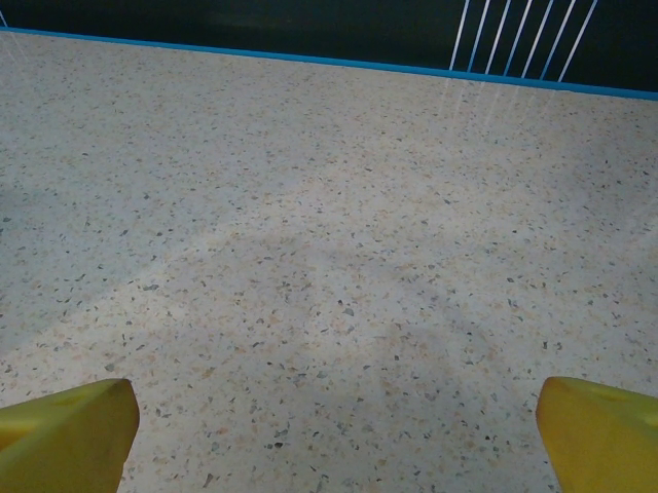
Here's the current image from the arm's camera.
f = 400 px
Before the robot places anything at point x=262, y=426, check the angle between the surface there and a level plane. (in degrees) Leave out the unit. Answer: 0
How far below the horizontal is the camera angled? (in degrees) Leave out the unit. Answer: 47
